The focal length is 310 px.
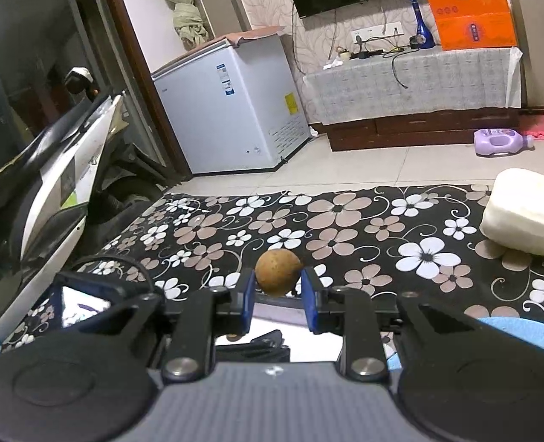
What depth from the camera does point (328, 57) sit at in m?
1.945

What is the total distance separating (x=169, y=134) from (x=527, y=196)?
235.7 centimetres

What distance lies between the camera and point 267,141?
190.6 cm

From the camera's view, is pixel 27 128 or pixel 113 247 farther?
pixel 27 128

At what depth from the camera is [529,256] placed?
263mm

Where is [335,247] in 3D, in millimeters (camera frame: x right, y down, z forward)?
(84, 35, 415)

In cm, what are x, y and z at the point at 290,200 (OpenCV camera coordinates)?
(3.3, -3.7, 57.0)

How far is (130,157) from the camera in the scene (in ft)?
4.335

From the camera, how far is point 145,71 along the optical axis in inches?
79.47

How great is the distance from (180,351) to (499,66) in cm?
167.2

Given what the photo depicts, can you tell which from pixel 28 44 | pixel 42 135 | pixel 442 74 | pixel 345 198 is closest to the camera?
pixel 345 198

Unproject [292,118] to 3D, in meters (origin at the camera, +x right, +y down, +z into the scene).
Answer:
(0.143, -0.704, 2.106)

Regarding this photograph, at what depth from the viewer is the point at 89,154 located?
1071 millimetres

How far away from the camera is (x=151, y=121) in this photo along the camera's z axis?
2.254 metres

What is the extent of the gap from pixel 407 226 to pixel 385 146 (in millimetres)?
1474

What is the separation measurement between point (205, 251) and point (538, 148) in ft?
5.305

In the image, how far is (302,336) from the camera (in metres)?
0.304

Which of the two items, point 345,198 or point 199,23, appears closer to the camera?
point 345,198

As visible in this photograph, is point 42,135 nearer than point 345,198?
No

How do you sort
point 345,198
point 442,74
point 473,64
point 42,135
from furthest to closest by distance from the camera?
point 442,74, point 473,64, point 42,135, point 345,198

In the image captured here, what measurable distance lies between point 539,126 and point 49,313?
214.5 centimetres

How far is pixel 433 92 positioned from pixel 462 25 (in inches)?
15.51

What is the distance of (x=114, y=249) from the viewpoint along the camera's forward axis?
64.6 cm
